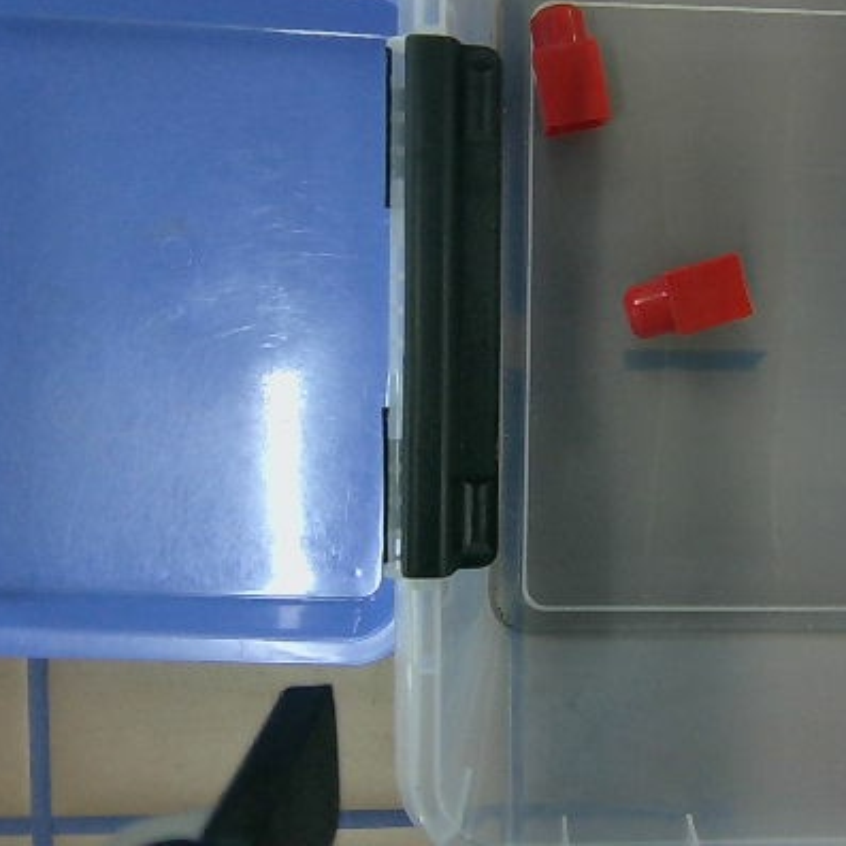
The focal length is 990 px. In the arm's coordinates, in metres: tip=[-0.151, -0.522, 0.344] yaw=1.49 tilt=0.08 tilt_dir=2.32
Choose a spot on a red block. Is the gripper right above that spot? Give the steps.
Red block: at (697, 297)
Spot straight below the gripper: (556, 421)
Offset right in the image ≈ 0.065 m
Offset up in the image ≈ 0.062 m
Image right, in the arm's axes = (cos(yaw), sin(yaw)) = (cos(1.49), sin(1.49)) = (0.081, 0.997)
Image up, in the arm's axes = (-sin(yaw), cos(yaw)) = (-0.997, 0.081)
Move = offset right · image right + offset up · image up = 0.065 · (0.081, 0.997) + 0.062 · (-0.997, 0.081) = (-0.057, 0.070) m
Target = tip + move = (-0.151, -0.522) + (-0.057, 0.070) = (-0.208, -0.452) m
Distance to move = √((-0.057)² + 0.070²) = 0.090 m
Lined up (within 0.02 m)? 0.090 ≥ 0.02, so no
